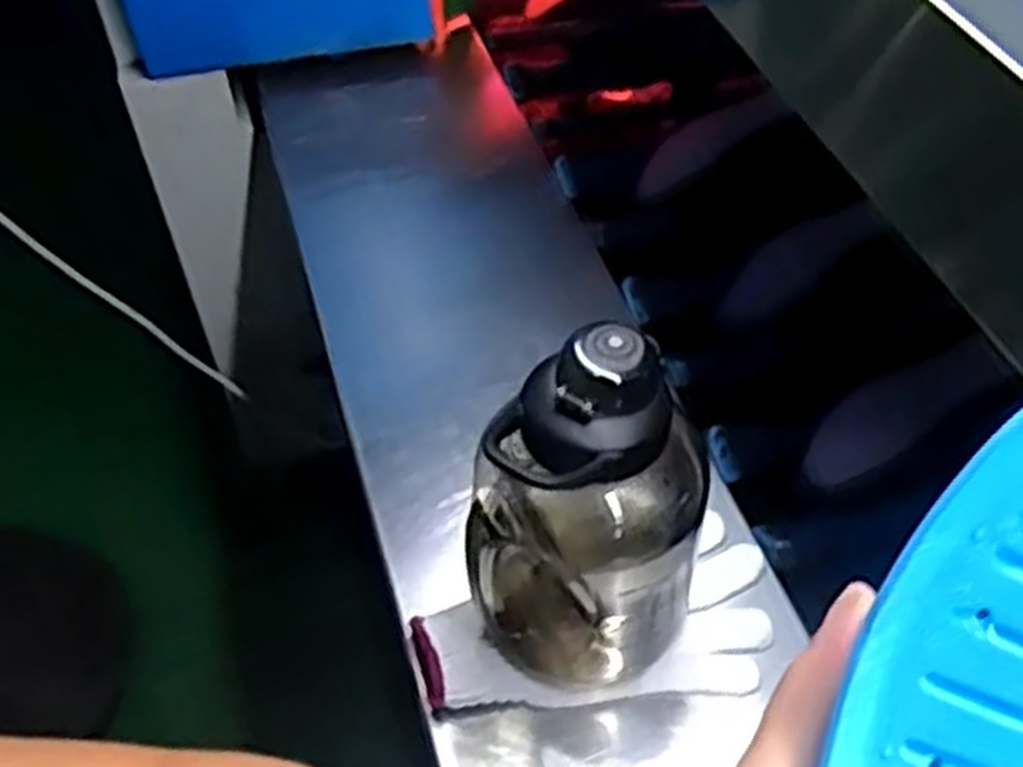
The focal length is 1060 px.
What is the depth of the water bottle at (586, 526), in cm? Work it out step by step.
Edges: (609, 322), (565, 687)
True span ≈ 20.1 cm
Span in the image = √((609 - 565)² + (687 - 322)²) = 368 px
Depth = focal length · true span / span in the image = 1060 · 20.1 / 368 = 57.9 cm
